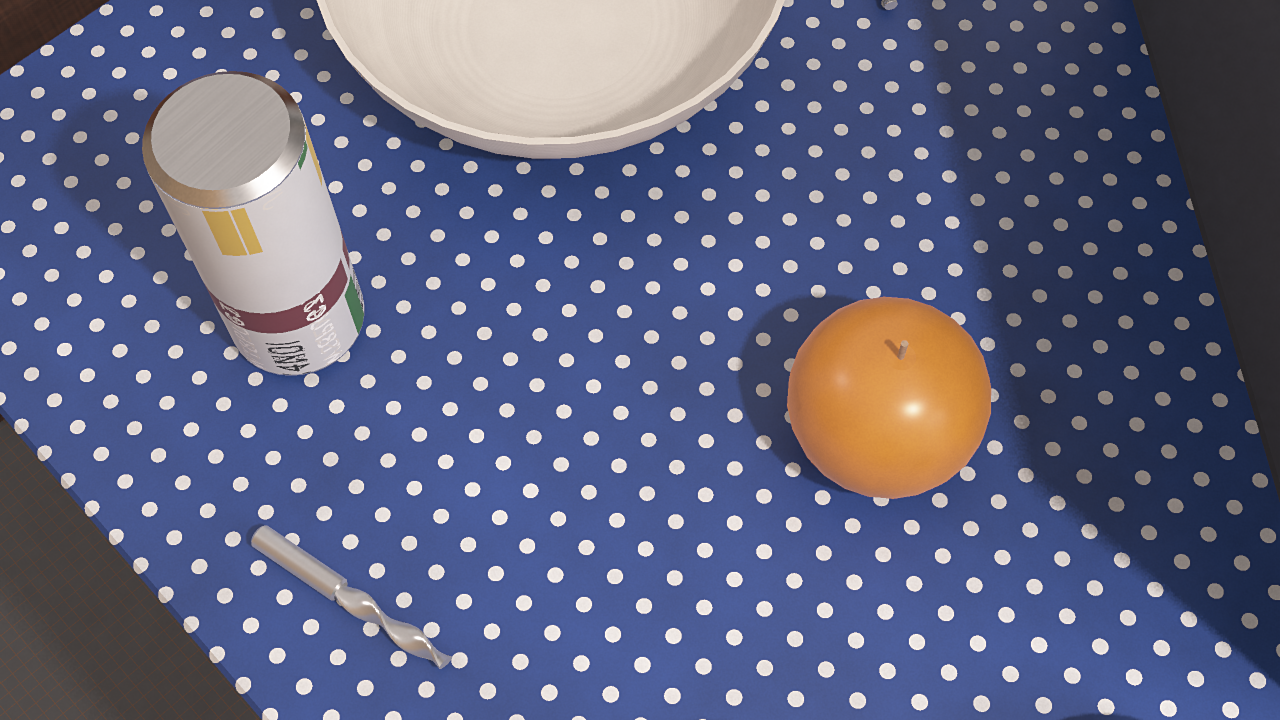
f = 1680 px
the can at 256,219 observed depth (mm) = 549
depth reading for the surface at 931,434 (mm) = 580
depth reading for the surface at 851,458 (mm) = 587
